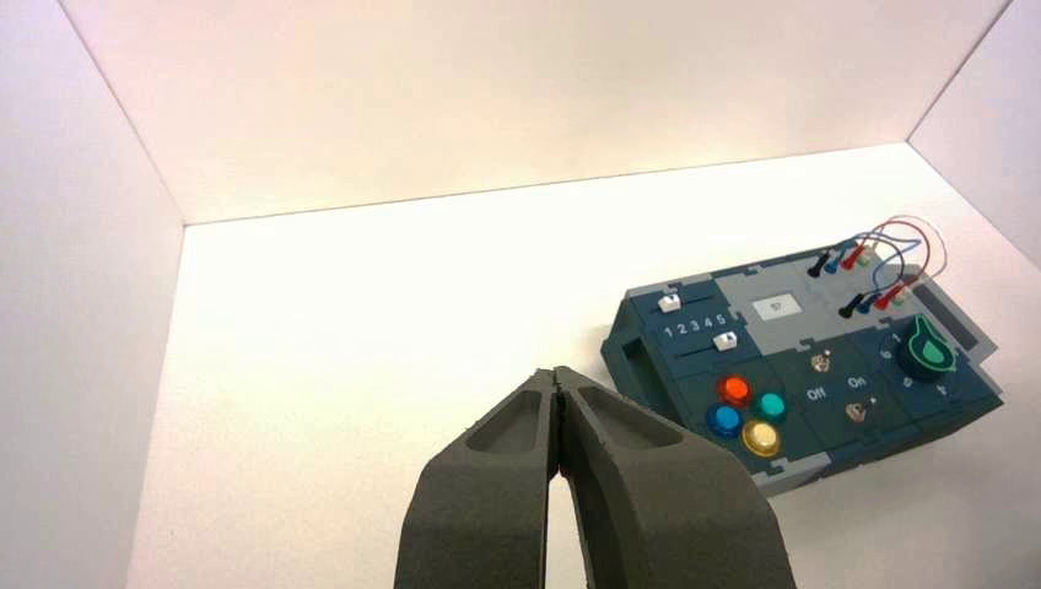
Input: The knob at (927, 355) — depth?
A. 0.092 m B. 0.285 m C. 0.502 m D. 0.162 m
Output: C
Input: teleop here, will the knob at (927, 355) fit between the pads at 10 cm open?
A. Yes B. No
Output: A
